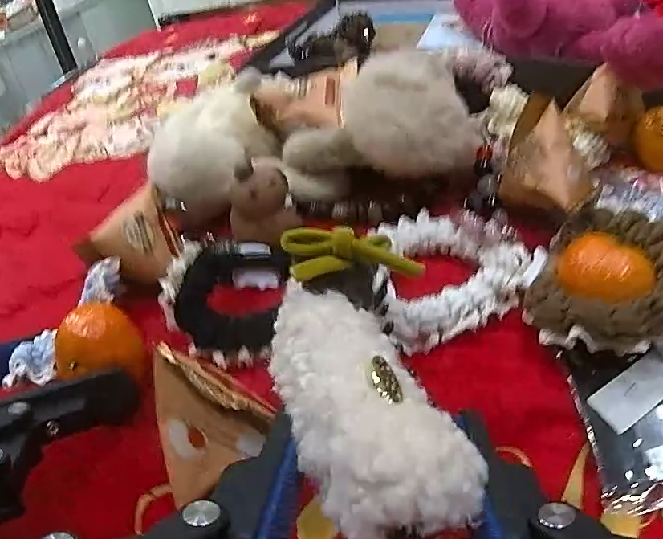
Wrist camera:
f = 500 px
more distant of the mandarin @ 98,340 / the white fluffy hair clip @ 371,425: the mandarin
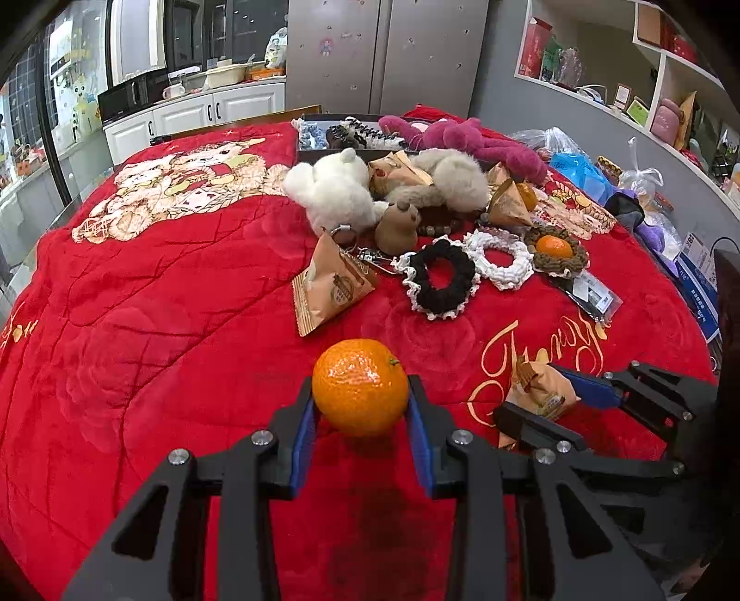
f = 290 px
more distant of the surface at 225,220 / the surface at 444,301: the surface at 225,220
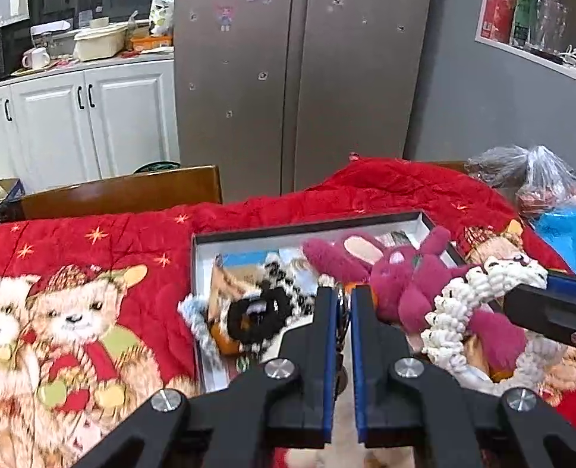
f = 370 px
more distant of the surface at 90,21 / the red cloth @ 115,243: the surface at 90,21
